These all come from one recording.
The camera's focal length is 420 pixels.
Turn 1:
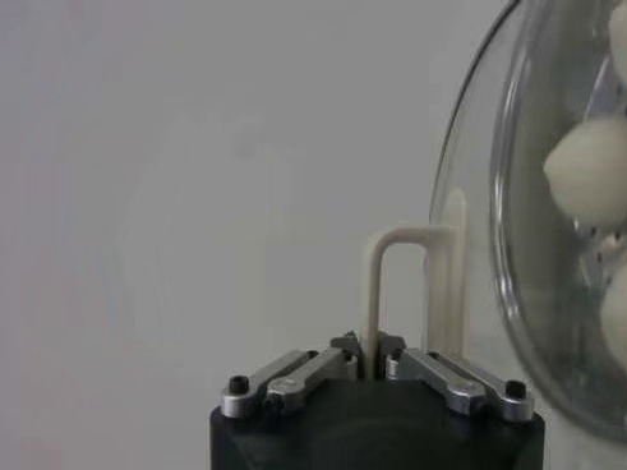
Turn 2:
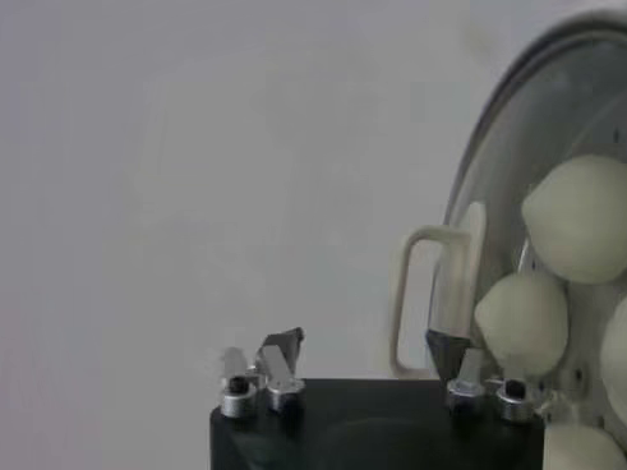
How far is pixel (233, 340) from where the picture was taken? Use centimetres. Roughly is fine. About 59 cm.
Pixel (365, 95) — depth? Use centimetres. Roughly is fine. About 60 cm.
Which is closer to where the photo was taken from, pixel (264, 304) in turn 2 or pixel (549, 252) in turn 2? Pixel (549, 252) in turn 2.
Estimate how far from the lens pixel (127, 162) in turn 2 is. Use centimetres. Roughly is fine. About 63 cm.
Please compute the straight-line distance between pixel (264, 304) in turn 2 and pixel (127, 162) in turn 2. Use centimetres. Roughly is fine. About 28 cm.
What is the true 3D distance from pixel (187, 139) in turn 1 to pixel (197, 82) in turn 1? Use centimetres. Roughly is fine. About 8 cm.
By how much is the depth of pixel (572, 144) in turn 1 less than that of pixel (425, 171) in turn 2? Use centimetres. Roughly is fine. 28 cm.
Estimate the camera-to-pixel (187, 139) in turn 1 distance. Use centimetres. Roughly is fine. About 59 cm.
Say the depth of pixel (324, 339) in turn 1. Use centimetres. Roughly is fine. About 58 cm.
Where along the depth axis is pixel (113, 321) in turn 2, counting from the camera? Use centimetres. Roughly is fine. About 61 cm.
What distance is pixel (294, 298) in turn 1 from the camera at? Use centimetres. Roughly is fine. About 58 cm.
